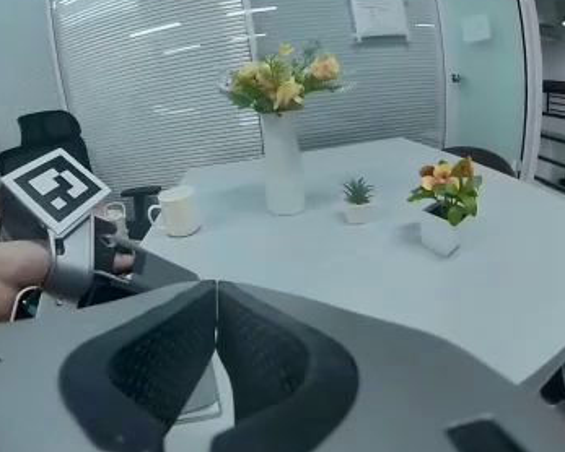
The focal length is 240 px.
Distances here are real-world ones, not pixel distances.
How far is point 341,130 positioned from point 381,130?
0.240m

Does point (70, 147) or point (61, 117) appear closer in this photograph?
point (61, 117)

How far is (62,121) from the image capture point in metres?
0.799

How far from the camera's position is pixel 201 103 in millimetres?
1057

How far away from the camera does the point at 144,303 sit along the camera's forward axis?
0.084m

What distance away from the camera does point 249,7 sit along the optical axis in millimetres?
860

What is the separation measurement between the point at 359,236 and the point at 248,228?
8.91 inches

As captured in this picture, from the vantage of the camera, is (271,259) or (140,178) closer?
(271,259)

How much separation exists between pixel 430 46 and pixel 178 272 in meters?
1.624

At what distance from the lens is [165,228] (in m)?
0.510

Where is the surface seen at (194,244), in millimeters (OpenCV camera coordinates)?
(-178, 43, 492)

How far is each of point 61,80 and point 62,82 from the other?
1.4 centimetres

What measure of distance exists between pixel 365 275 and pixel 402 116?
121.4 cm

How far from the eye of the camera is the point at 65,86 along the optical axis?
851 mm

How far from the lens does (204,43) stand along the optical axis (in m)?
0.911

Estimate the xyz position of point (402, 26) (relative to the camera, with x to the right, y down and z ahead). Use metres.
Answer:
(0.703, -0.979, 1.010)

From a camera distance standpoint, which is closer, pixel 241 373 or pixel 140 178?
pixel 241 373

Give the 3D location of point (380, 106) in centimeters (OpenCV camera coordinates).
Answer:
(54.7, -60.3, 120.9)

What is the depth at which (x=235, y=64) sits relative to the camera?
0.993 meters

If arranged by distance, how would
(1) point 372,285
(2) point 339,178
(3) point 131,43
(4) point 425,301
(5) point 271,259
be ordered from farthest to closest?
(3) point 131,43, (2) point 339,178, (5) point 271,259, (1) point 372,285, (4) point 425,301

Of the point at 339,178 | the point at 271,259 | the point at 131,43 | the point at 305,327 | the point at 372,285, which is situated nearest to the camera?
the point at 305,327

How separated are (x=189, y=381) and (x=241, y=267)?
1.106ft

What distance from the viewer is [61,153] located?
147mm
